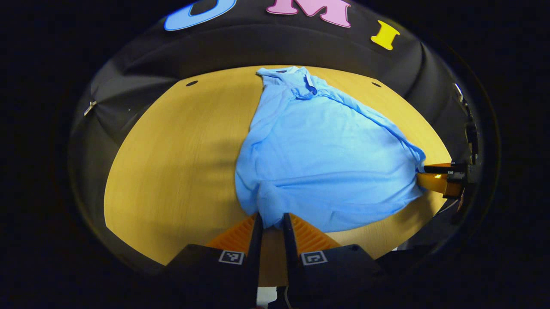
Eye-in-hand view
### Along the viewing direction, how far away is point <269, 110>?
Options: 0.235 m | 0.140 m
0.235 m

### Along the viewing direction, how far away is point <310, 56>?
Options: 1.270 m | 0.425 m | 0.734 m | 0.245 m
0.425 m

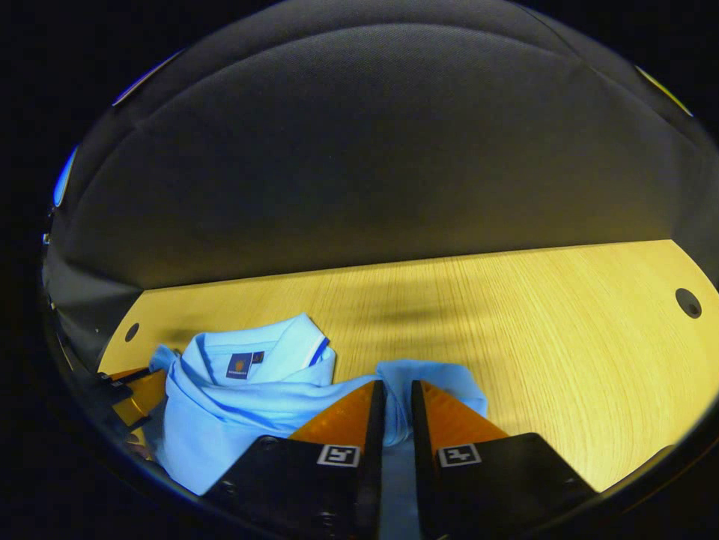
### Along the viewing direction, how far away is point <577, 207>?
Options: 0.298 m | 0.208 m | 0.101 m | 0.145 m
0.145 m

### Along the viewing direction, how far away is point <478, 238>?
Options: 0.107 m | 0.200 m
0.200 m

